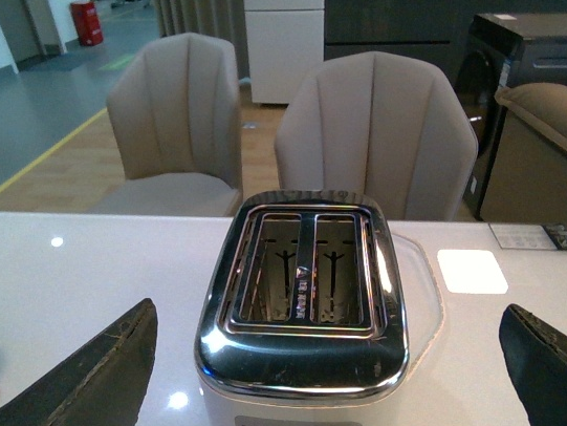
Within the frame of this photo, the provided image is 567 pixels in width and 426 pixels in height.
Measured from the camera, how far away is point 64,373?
74mm

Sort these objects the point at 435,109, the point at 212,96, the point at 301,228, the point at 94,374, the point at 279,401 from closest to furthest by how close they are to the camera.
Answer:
the point at 94,374 → the point at 279,401 → the point at 301,228 → the point at 435,109 → the point at 212,96

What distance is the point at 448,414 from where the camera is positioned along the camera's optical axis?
16.96 inches

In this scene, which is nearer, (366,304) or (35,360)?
(366,304)

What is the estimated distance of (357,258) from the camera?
36.0cm

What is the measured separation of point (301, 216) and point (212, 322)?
154 mm

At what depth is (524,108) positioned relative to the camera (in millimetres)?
1503

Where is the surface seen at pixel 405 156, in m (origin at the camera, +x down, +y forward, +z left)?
(-0.148, 1.100, -0.322)

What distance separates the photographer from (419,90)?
1040mm

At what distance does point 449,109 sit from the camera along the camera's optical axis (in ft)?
3.31

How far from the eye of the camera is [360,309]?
1.014 feet

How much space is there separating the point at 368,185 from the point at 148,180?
0.81m

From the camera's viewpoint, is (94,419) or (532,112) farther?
(532,112)

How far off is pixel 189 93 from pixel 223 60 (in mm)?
179

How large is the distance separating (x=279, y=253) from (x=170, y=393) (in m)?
0.21

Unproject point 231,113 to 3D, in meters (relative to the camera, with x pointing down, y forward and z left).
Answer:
(-0.320, 1.364, 0.169)

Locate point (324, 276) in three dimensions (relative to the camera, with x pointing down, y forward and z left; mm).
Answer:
(67, 437, -43)

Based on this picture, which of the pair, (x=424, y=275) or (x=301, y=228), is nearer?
(x=301, y=228)

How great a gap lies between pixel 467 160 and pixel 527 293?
1.600 ft

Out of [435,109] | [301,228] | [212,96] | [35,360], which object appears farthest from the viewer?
[212,96]

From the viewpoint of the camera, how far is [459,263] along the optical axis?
64.1 centimetres

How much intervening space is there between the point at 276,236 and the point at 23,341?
0.38 meters

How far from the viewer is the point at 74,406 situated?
6.8 centimetres
